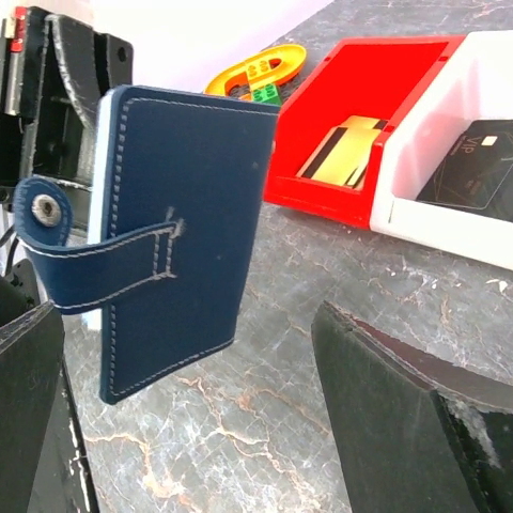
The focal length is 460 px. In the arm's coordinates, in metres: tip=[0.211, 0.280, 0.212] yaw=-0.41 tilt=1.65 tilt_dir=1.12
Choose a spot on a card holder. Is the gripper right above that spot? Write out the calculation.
Card holder: pixel (155, 273)
Where the gripper would land: (328, 495)
Gap right in the image ≈ -0.007 m
Gap up in the image ≈ 0.011 m
Image right, in the arm's axes = (cos(yaw), sin(yaw)) = (cos(-0.41), sin(-0.41)) = (0.917, -0.399)
Image up, in the arm's axes = (-sin(yaw), cos(yaw)) = (0.399, 0.917)
Move = gap right * image right + gap up * image up = -0.007 * (0.917, -0.399) + 0.011 * (0.399, 0.917) = (-0.002, 0.013) m
Goal = tip + move = (0.211, 0.280) + (-0.002, 0.013) = (0.209, 0.293) m
Length of the move = sqrt((-0.002)^2 + 0.013^2) = 0.013 m
Lined up (within 0.02 m)? 0.013 < 0.02, so yes
